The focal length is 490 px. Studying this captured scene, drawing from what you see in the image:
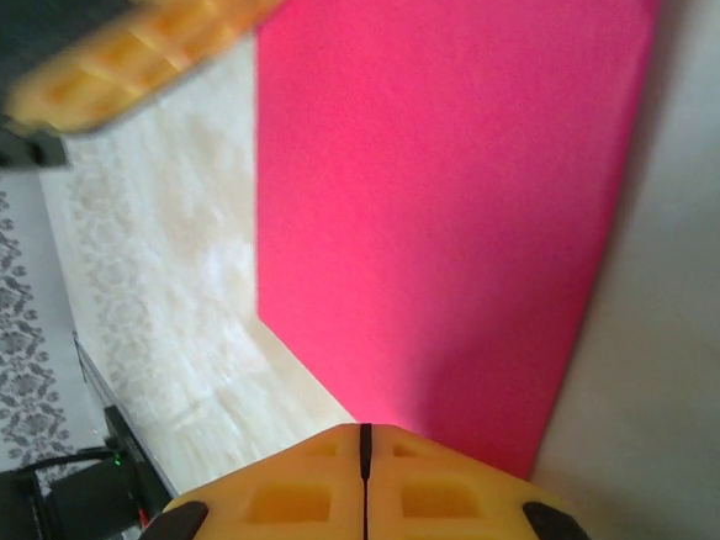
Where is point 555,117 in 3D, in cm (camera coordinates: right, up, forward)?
(2.6, 2.0, 6.4)

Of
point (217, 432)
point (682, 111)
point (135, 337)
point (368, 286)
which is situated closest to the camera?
point (682, 111)

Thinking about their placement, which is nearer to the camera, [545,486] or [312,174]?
[545,486]

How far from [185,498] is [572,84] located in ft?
0.244

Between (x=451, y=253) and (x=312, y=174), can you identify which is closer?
(x=451, y=253)

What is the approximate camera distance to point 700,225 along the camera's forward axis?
0.053 metres

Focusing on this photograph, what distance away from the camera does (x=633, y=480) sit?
66 millimetres

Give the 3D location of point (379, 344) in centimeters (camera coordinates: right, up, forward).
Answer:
(0.4, -1.6, 10.7)

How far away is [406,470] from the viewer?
0.072m

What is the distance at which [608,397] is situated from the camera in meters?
0.067

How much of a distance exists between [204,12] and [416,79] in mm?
40

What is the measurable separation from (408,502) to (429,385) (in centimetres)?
2.9

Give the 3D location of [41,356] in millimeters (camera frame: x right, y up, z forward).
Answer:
(-418, -114, 635)

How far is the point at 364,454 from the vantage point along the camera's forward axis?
77mm

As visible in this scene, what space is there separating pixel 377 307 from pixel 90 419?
73.1 centimetres

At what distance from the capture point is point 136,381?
0.358 m

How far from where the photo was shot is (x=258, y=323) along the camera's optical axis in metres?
0.156

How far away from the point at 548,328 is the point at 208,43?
0.286 ft

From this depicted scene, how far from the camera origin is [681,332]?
0.188 ft

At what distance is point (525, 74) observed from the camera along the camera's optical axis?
65 mm

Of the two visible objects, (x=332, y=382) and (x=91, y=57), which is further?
(x=332, y=382)

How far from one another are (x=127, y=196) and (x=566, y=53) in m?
0.243

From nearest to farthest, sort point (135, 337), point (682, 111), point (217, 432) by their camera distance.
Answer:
1. point (682, 111)
2. point (217, 432)
3. point (135, 337)
